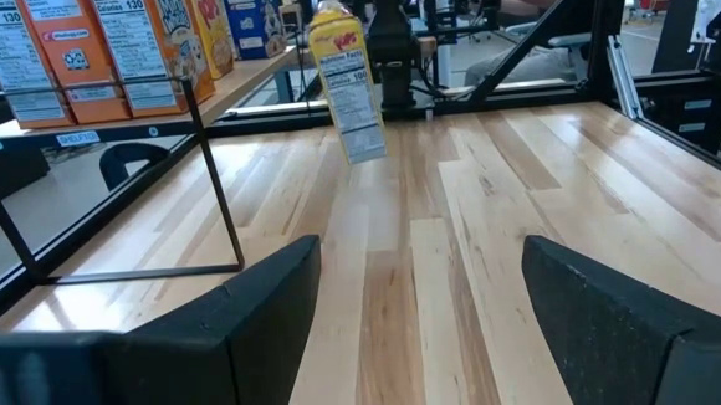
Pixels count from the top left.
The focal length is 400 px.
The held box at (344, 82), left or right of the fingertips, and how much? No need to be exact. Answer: left by 5 centimeters
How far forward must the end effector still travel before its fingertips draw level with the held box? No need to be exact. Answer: roughly 24 centimeters
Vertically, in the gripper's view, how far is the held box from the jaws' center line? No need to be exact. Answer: up by 2 centimeters
